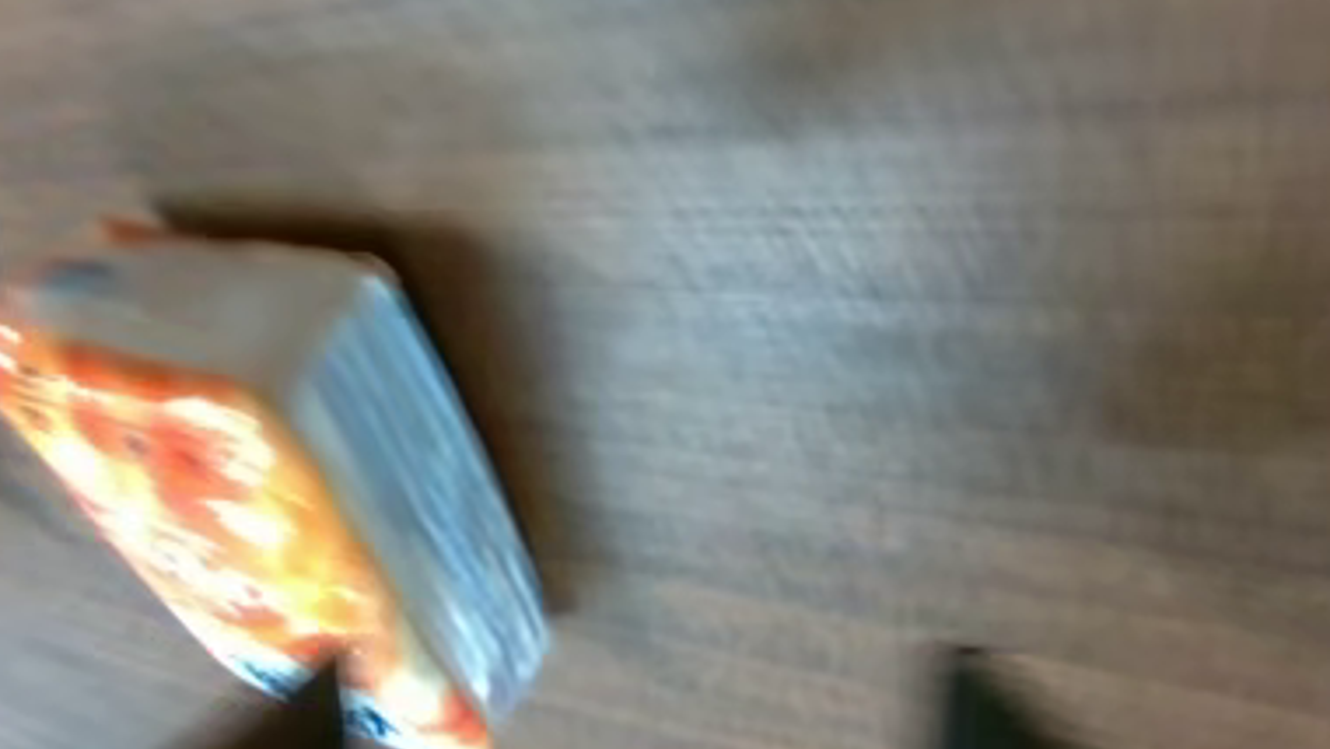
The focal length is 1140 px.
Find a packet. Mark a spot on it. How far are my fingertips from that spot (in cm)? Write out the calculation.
Where the fingertips would meet: pixel (641, 689), depth ≈ 9.5 cm
Packet: pixel (215, 379), depth ≈ 11.2 cm
Forward = object depth - fingertip depth = 11.2 - 9.5 = 1.7 cm
Right of the fingertips ≈ -4.2 cm
Down from the fingertips ≈ -2.4 cm
Distance = √(forward² + right² + down²) = √(1.7² + (-4.2)² + (-2.4)²) = 5.1 cm
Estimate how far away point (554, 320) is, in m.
0.125
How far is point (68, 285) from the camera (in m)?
0.131
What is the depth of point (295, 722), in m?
0.081
